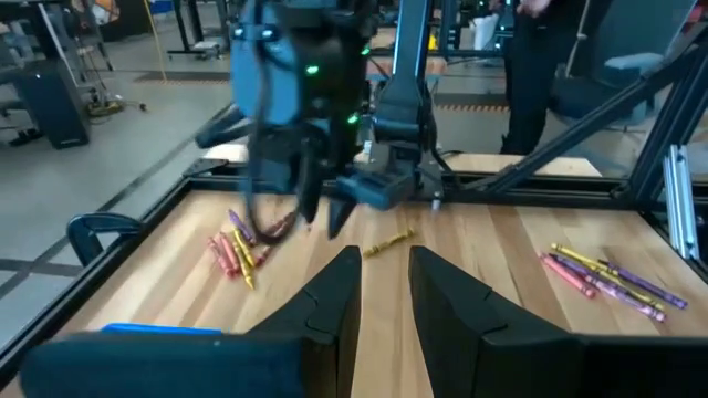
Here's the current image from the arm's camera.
(1) Teleop check — nudging the hand 30 centimeters forward, would it still be short of the gold crayon at (402, 237)? Yes or no?
Solution: Yes.
(2) The yellow crayon at (599, 269) is the target. How far do I shift sideways and vertically to align?
Solution: 28.5 centimeters right; 17.0 centimeters down.
(3) Determine whether the gold crayon at (402, 237) is positioned to the right of the gripper in the frame. Yes or no?
Solution: Yes.
(4) How far in the gripper's pointing direction does the yellow crayon at (599, 269) lie beyond the fingertips?
Solution: Approx. 28.4 centimeters.
